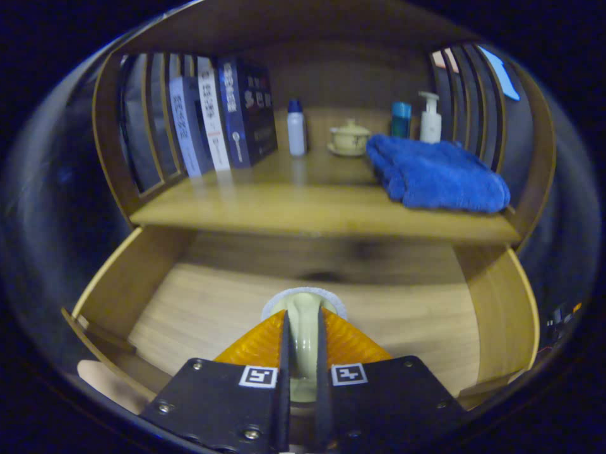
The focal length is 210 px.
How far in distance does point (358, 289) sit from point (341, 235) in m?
0.12

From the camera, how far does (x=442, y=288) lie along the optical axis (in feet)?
0.81

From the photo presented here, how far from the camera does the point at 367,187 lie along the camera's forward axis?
26.9 cm

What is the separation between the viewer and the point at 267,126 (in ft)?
1.38

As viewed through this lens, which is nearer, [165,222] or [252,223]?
[252,223]

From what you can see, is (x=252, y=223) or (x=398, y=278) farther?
(x=398, y=278)

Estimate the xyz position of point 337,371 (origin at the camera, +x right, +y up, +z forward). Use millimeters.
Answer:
(13, -64, 61)

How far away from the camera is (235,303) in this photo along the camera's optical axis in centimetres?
26.3

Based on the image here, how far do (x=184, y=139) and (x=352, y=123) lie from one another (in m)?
0.34

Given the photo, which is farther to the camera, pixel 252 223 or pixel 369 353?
pixel 252 223

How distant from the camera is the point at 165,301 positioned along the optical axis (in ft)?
0.86

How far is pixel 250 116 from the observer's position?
1.103 ft

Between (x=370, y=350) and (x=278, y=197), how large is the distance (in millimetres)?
220

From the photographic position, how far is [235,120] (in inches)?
12.34

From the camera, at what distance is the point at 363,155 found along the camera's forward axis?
1.275ft

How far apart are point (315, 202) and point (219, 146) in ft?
0.85

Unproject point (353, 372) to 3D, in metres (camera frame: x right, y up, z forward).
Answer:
(0.019, -0.064, 0.059)

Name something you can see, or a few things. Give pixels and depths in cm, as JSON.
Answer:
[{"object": "wooden drawer", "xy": [135, 277], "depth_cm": 23.3}, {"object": "folded blue towel", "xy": [434, 174], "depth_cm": 19.2}, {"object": "white pump bottle", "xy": [431, 118], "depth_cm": 31.2}, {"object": "countertop", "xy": [312, 208], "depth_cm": 22.9}, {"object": "small lidded cup", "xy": [349, 137], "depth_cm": 35.6}, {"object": "teal bottle", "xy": [400, 118], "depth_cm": 33.1}]
